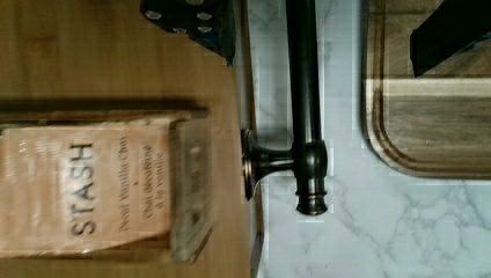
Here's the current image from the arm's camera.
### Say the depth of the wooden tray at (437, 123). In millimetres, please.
Along the camera's viewing axis, the wooden tray at (437, 123) is 324 millimeters out.

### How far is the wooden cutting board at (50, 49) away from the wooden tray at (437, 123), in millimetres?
The wooden cutting board at (50, 49) and the wooden tray at (437, 123) are 315 millimeters apart.

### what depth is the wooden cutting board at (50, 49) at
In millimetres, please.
The wooden cutting board at (50, 49) sits 235 millimeters from the camera.

